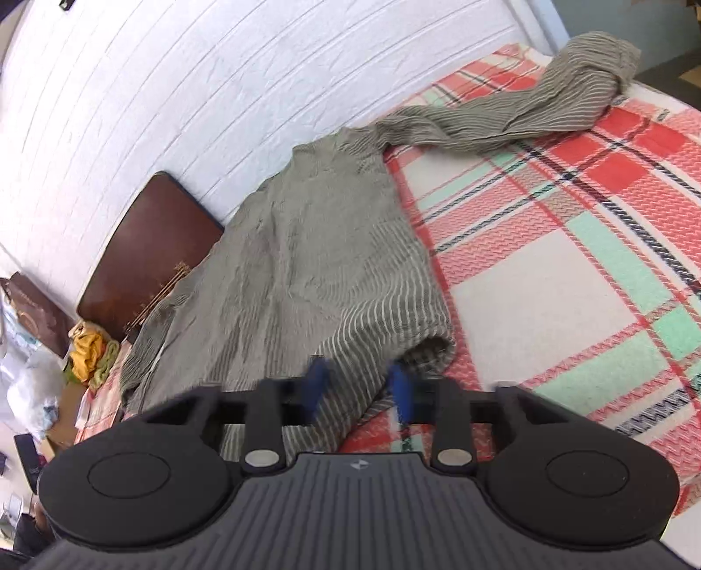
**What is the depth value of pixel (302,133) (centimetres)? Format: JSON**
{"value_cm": 60.5}

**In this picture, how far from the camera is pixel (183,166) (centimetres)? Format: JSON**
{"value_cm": 63.7}

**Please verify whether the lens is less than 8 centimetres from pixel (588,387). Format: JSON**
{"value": false}

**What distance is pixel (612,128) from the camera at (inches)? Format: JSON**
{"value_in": 6.8}

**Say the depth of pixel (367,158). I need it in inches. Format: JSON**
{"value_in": 15.2}

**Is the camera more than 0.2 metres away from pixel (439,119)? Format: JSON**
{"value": true}

